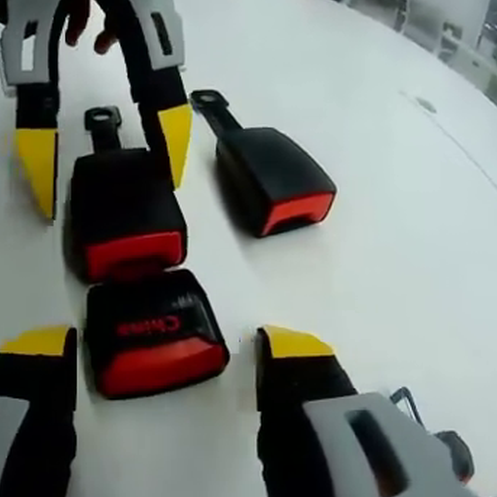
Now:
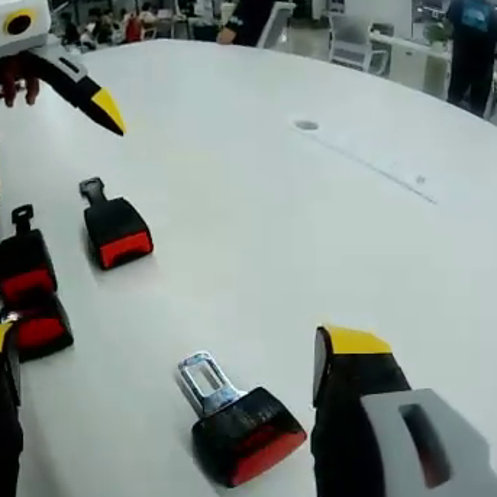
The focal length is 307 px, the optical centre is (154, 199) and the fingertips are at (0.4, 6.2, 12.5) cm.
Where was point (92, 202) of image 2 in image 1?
[225, 125]
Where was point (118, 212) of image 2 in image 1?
[283, 153]
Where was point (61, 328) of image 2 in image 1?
[208, 344]
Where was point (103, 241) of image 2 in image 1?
[278, 197]
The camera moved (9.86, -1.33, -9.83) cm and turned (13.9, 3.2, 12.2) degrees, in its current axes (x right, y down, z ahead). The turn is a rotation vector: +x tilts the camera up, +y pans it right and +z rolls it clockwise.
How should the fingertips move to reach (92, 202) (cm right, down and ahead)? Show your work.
Match in image 1: (225, 125)
Lens distortion: small
Corrected for the turn = (225, 125) rotated by (-13.9, -3.2, -12.2) degrees = (196, 190)
Disparity in x = 196 − 92 = 104 px
Pixels from centre = 196 − 154 = 42 px
Depth = (focal length × move right − pixels from centre × move ahead) / disparity = (307 × 9.86 − 42 × (-9.83)) / 104 = (3027.02 − (-412.86)) / 104 = 3439.88 / 104 = 33.1 cm
Right of the camera ≈ -6.9 cm
Down from the camera ≈ 0.2 cm
From the fingertips = (right, down, depth) − fingertips = (-6.9, 0.2, 33.1) − (0.4, 6.2, 12.5) = (-7.3, -6.0, 20.6) cm
If I closed now, would that point be between the fingertips? no
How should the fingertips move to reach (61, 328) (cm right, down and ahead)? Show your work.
Match in image 1: (208, 344)
Lens distortion: too large to triangulate
Depth by eye ≈ 19.0 cm
Right of the camera ≈ -6.4 cm
Down from the camera ≈ 8.8 cm
From the fingertips = (right, down, depth) − fingertips = (-6.4, 8.8, 19.0) − (0.4, 6.2, 12.5) = (-6.8, 2.6, 6.5) cm
If I closed now, would that point be between the fingertips? no
